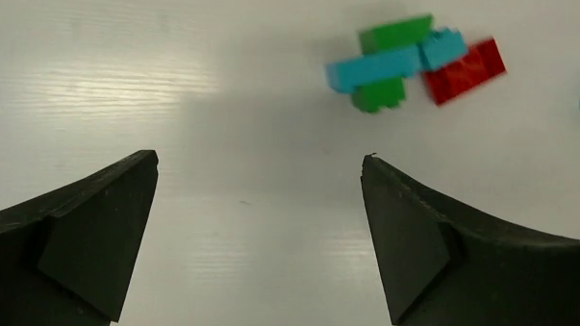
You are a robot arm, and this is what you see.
1. If the red brick at x=465, y=71 is the target, is a leftward correction in the camera view the wrong move?
yes
2. Does moving the red brick at x=465, y=71 a short way to the left in the image take it farther from the long teal brick at x=373, y=68?
no
3. If the gripper pushed the long teal brick at x=373, y=68 sideways away from itself, which way would the long teal brick at x=373, y=68 slide, left or right, from the camera's view?
right
